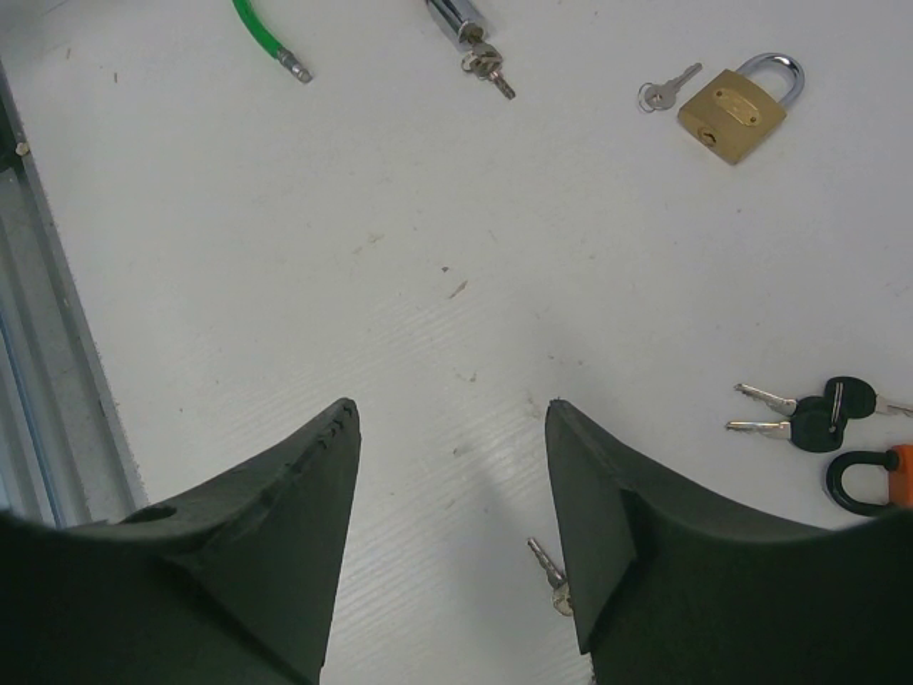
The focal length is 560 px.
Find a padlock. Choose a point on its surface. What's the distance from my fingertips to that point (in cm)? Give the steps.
Where the fingertips would meet: pixel (453, 412), depth: about 14.9 cm
Padlock: pixel (733, 113), depth: about 32.6 cm
Ahead = object depth - fingertip depth = 32.6 - 14.9 = 17.7 cm
Right of the fingertips: about 16.5 cm
Down from the fingertips: about -15.6 cm
Total distance = sqrt(ahead^2 + right^2 + down^2) = sqrt(17.7^2 + 16.5^2 + (-15.6)^2) = 28.8 cm
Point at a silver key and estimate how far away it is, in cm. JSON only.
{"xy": [658, 96], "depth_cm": 35.4}
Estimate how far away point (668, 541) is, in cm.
6.6
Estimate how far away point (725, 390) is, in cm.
30.5
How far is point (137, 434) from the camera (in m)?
0.354
